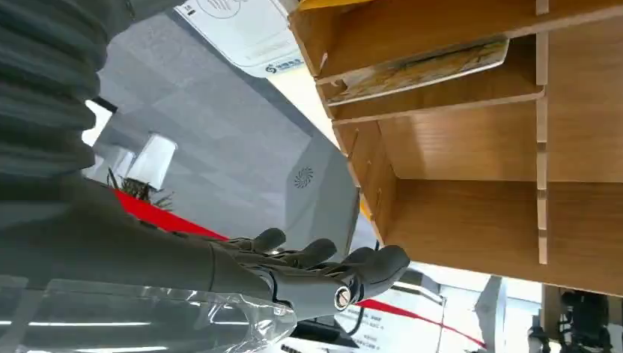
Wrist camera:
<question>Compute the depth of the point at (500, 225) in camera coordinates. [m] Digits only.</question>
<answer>0.205</answer>
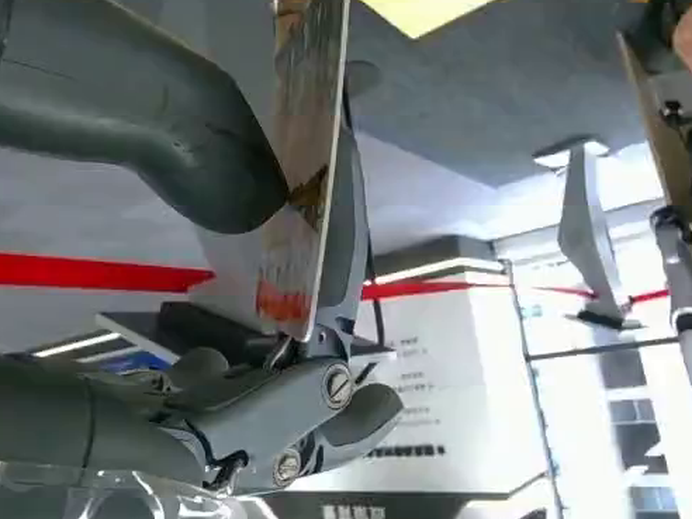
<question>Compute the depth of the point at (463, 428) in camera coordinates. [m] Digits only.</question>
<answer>4.955</answer>
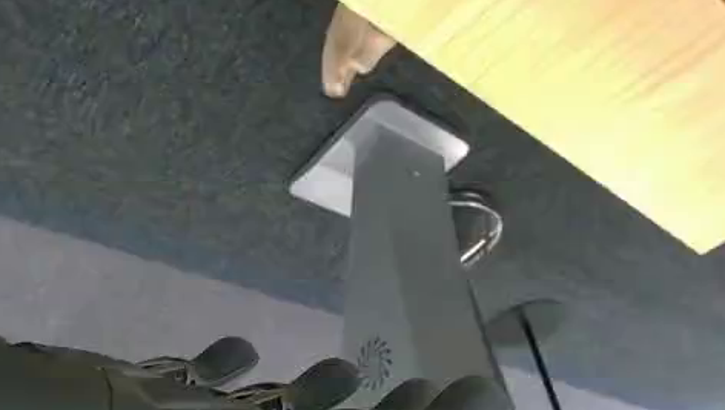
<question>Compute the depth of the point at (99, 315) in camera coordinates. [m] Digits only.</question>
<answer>1.665</answer>
